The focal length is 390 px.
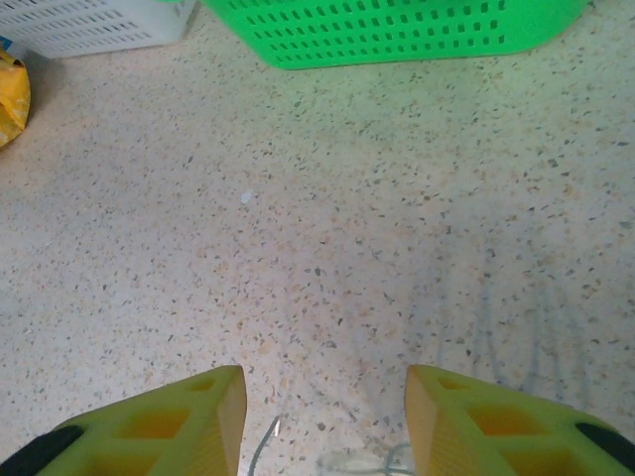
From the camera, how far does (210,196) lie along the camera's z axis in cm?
25.3

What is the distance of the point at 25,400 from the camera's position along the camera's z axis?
0.249m

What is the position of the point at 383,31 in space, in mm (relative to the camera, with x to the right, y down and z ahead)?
(33, -109, 200)

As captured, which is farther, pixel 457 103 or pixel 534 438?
pixel 457 103

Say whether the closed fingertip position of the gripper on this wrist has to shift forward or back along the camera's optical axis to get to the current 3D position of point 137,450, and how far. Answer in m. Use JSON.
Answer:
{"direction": "back", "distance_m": 0.034}

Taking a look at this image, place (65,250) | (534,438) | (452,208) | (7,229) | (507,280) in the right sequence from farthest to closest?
(7,229) > (65,250) > (452,208) > (507,280) > (534,438)

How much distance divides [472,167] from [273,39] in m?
0.136

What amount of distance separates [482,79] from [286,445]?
0.211m

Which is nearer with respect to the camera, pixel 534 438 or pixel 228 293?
pixel 534 438

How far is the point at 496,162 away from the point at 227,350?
0.168m

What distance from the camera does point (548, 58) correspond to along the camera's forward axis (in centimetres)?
19.9

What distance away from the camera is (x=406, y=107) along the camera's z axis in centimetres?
22.1

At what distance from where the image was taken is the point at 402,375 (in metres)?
0.170

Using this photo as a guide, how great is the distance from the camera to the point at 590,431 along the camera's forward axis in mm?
61

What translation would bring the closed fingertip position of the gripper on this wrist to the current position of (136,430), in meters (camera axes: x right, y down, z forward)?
(-0.035, 0.000, -0.022)

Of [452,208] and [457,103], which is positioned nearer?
[452,208]

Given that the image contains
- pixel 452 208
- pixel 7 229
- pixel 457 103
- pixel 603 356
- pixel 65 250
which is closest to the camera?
pixel 603 356

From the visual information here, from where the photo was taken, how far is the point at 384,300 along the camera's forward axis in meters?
0.185

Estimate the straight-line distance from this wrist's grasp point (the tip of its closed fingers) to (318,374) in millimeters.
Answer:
95

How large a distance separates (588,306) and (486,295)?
38 mm

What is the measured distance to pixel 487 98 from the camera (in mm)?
204

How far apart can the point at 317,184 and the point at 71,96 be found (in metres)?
0.300

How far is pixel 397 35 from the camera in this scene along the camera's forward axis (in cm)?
20.1

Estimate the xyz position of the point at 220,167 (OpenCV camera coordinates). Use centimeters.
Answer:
(-6.6, -5.0, 26.0)

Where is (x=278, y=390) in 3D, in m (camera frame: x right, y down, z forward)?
(-0.020, 0.072, 0.189)

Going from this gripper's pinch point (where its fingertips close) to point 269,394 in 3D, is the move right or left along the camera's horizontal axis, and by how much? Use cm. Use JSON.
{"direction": "left", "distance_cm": 2.6}

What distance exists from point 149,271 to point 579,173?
0.244 meters
